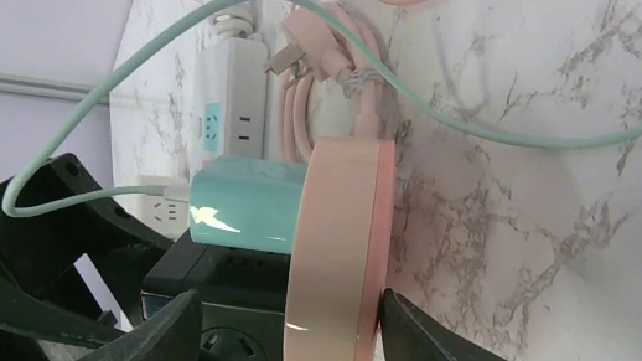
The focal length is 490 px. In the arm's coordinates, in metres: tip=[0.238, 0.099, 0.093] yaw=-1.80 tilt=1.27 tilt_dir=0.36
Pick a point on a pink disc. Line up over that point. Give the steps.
Pink disc: at (336, 258)
Where the gripper would land: (292, 301)
Offset right in the image ≈ 0.011 m
Offset up in the image ≈ 0.013 m
Image right, in the arm's axes = (cos(yaw), sin(yaw)) = (cos(-1.80), sin(-1.80)) = (-0.227, -0.974)
Image up, in the arm's axes = (-sin(yaw), cos(yaw)) = (0.974, -0.227)
Move = offset right * image right + offset up * image up = 0.011 * (-0.227, -0.974) + 0.013 * (0.974, -0.227) = (0.010, -0.014) m
New position = tip + move = (0.238, 0.099) + (0.010, -0.014) = (0.248, 0.085) m
Length of the move = sqrt(0.010^2 + (-0.014)^2) = 0.017 m
Lined up to begin with (within 0.02 m)? 0.017 < 0.02, so yes
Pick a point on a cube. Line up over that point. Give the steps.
Cube: at (231, 295)
Where the gripper would land: (292, 301)
Offset right in the image ≈ -0.032 m
Offset up in the image ≈ 0.000 m
Image right, in the arm's axes = (cos(yaw), sin(yaw)) = (cos(-1.80), sin(-1.80)) = (-0.227, -0.974)
Image up, in the arm's axes = (-sin(yaw), cos(yaw)) = (0.974, -0.227)
Move = offset right * image right + offset up * image up = -0.032 * (-0.227, -0.974) + 0.000 * (0.974, -0.227) = (0.007, 0.031) m
New position = tip + move = (0.238, 0.099) + (0.007, 0.031) = (0.245, 0.130) m
Length of the move = sqrt(0.007^2 + 0.031^2) = 0.032 m
Lined up to begin with (within 0.02 m)? 0.032 >= 0.02, so no
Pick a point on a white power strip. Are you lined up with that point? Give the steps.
White power strip: at (234, 97)
Where the gripper would land: (292, 301)
Offset right in the image ≈ -0.175 m
Offset up in the image ≈ 0.125 m
Image right, in the arm's axes = (cos(yaw), sin(yaw)) = (cos(-1.80), sin(-1.80)) = (-0.227, -0.974)
Image up, in the arm's axes = (-sin(yaw), cos(yaw)) = (0.974, -0.227)
Move = offset right * image right + offset up * image up = -0.175 * (-0.227, -0.974) + 0.125 * (0.974, -0.227) = (0.161, 0.142) m
New position = tip + move = (0.238, 0.099) + (0.161, 0.142) = (0.399, 0.241) m
Length of the move = sqrt(0.161^2 + 0.142^2) = 0.215 m
Lined up (within 0.02 m)? 0.215 >= 0.02, so no
